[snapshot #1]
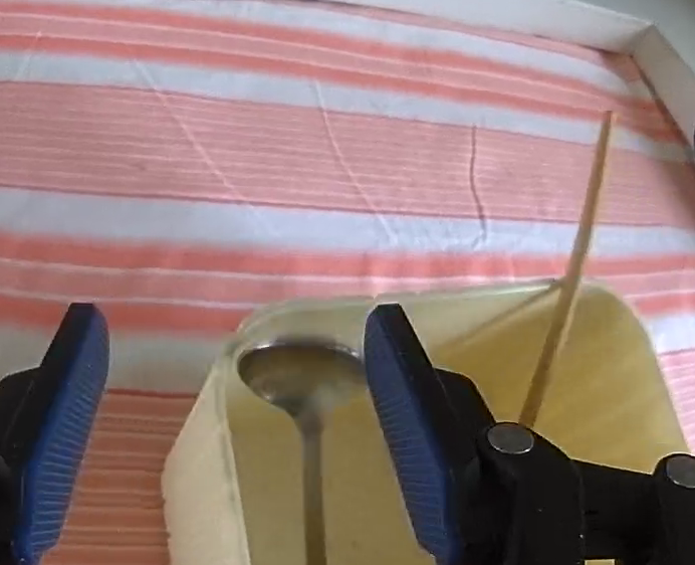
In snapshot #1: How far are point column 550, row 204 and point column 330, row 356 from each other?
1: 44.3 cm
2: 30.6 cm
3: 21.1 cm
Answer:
2
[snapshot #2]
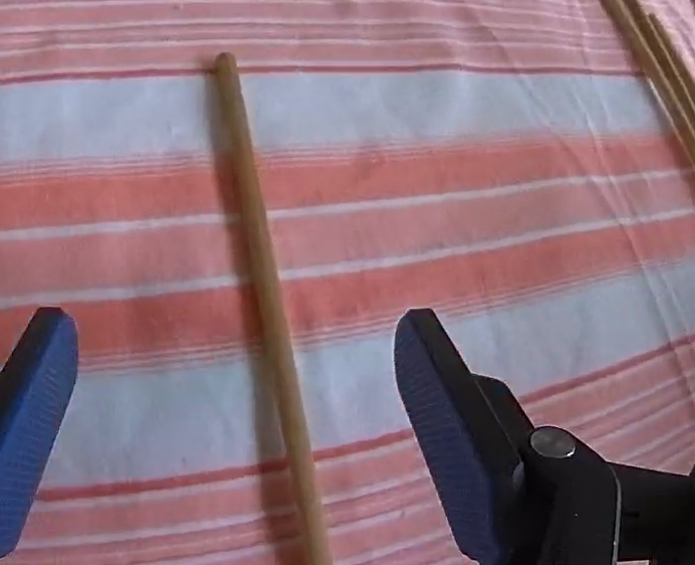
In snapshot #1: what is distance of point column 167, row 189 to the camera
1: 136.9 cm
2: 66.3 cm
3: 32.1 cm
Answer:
3
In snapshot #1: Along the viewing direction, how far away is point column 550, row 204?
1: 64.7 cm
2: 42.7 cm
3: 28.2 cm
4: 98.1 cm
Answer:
2
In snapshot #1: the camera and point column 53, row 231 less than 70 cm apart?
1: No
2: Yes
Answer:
2
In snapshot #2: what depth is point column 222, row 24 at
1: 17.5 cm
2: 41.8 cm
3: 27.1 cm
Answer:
1
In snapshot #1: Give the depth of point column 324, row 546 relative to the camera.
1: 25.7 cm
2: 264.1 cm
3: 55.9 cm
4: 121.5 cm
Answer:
1
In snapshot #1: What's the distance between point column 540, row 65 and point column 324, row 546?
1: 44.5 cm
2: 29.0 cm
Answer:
1
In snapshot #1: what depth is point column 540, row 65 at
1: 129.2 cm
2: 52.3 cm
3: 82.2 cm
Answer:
2
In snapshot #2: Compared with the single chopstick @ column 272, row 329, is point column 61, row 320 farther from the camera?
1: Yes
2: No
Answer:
2
